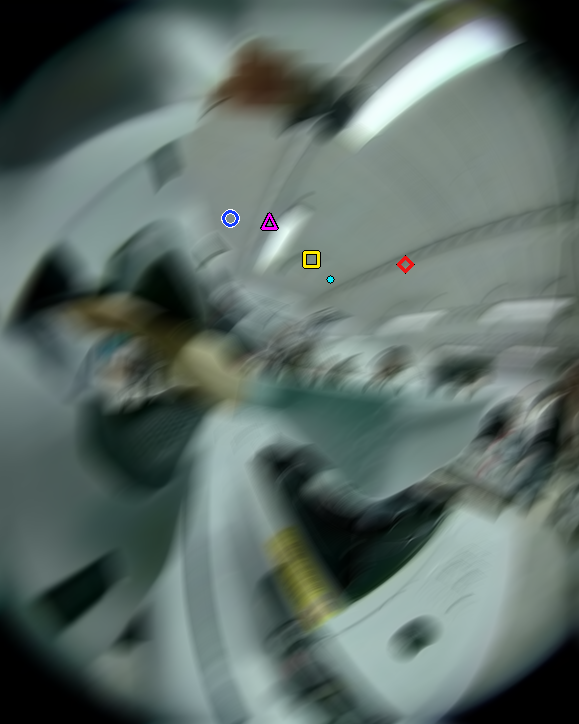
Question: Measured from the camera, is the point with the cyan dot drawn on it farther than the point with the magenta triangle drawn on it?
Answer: Yes

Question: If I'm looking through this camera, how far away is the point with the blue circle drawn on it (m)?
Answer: Approximately 2.01 metres

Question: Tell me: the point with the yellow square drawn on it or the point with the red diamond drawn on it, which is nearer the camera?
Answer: The point with the red diamond drawn on it

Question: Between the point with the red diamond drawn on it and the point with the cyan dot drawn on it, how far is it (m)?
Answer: Approximately 1.56 metres

